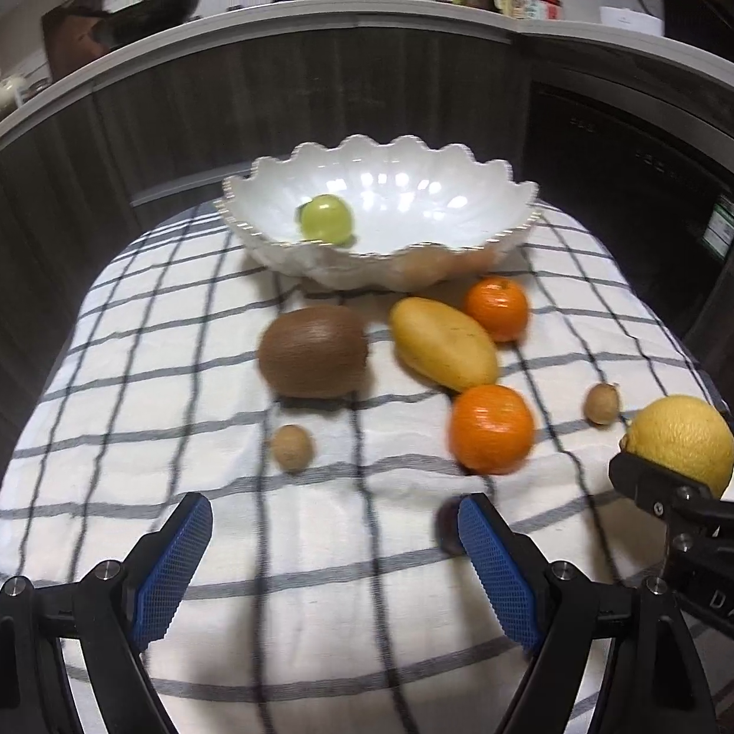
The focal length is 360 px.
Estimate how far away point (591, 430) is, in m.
0.184
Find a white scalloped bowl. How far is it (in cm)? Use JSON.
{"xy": [432, 214], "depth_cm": 33.9}
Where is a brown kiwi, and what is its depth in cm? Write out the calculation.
Position in the image: (311, 352)
Endpoints: (257, 351), (367, 351)
Apparent size = 367 - 257 = 110 px
Real size ≈ 5.9 cm
Depth = focal length * real size / apparent size = 360 * 5.9 / 110 = 19.3 cm
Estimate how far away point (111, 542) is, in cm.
16.5
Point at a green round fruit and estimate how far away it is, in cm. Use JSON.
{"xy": [324, 216], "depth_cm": 27.7}
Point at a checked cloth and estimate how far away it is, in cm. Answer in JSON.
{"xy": [324, 637], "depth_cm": 13.5}
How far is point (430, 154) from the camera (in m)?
0.339
